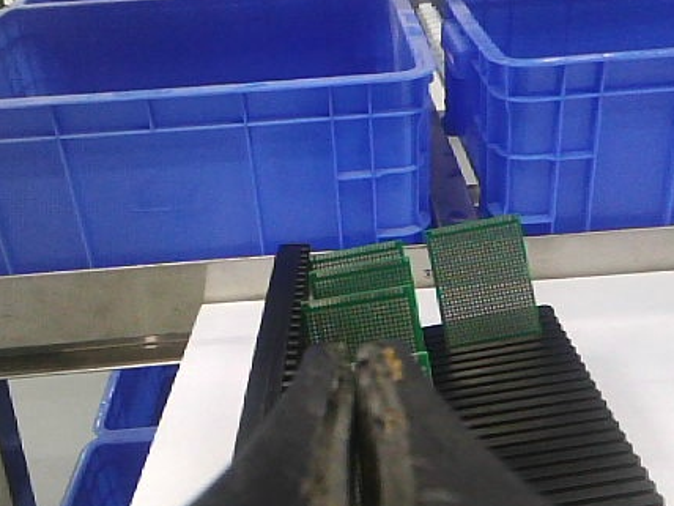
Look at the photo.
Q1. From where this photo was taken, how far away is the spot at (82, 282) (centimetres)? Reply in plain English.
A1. The range from the camera to the spot at (82, 282) is 62.6 cm.

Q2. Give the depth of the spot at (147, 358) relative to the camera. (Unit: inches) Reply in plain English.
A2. The spot at (147, 358) has a depth from the camera of 26.1 in.

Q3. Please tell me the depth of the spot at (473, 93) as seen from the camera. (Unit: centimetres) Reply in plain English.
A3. From where the picture was taken, the spot at (473, 93) is about 66.5 cm away.

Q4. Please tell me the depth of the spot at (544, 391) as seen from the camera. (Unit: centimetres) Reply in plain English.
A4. The camera is separated from the spot at (544, 391) by 42.3 cm.

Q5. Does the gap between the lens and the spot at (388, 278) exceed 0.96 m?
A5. No

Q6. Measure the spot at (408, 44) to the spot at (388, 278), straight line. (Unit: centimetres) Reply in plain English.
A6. A string stretched from the spot at (408, 44) to the spot at (388, 278) would measure 25.9 cm.

